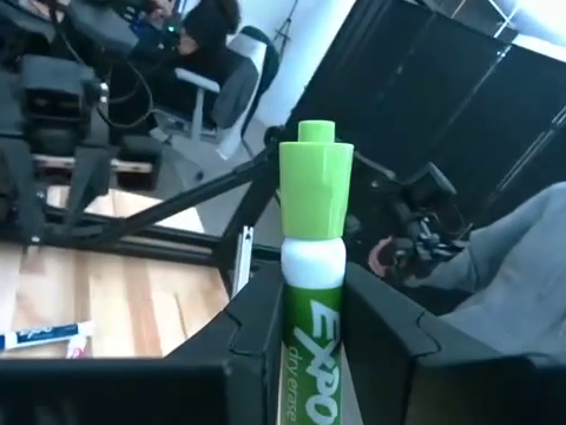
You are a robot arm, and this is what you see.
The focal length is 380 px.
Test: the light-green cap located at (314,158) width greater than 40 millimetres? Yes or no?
No.
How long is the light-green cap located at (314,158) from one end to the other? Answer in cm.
2.7
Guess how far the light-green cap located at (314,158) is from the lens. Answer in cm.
8.6
